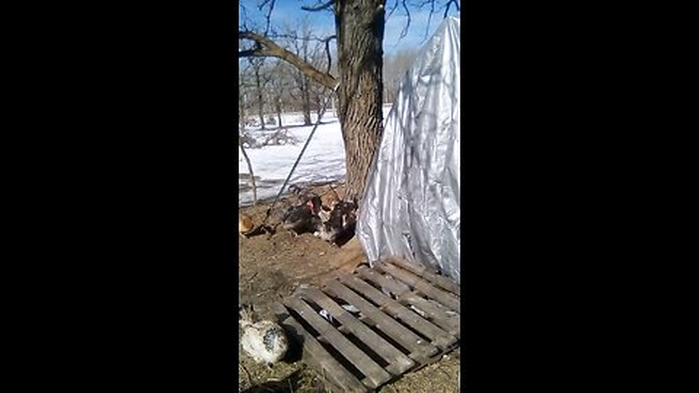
(1) Measure the width of the wooden plank at pixel (x=401, y=312) from the image.
Solution: I'd estimate 0.10 metres.
